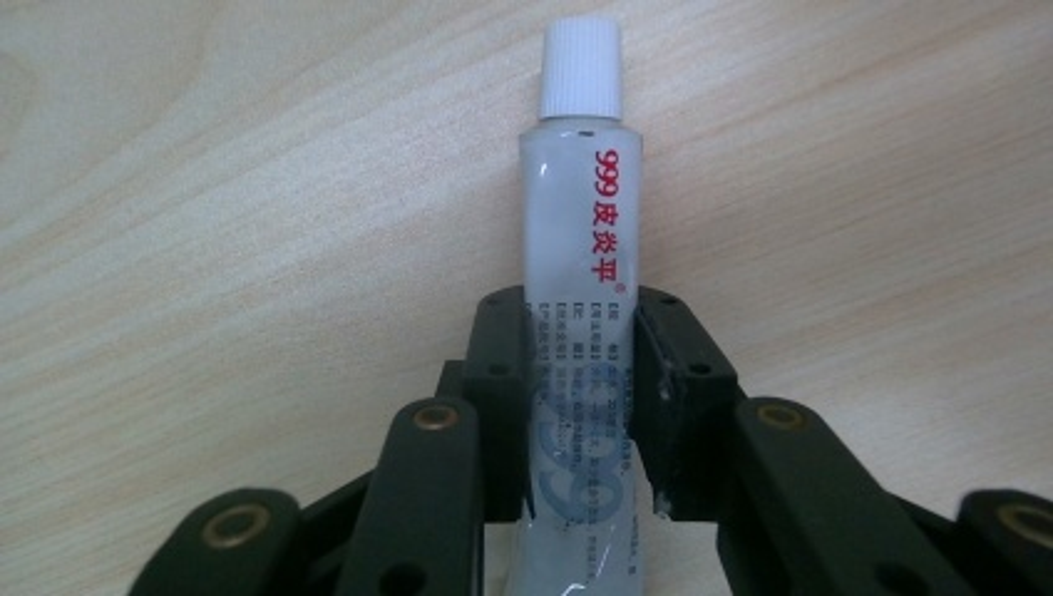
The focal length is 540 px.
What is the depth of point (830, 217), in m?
0.11
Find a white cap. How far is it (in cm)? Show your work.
Pixel: (582, 70)
Endpoints: (542, 68), (619, 68)
Size in pixels = 619 - 542 = 77 px
Real size ≈ 1.2 cm
Depth = focal length × real size / size in pixels = 540 × 1.2 / 77 = 8.4 cm
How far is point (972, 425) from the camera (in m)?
0.12
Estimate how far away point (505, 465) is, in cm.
7.4
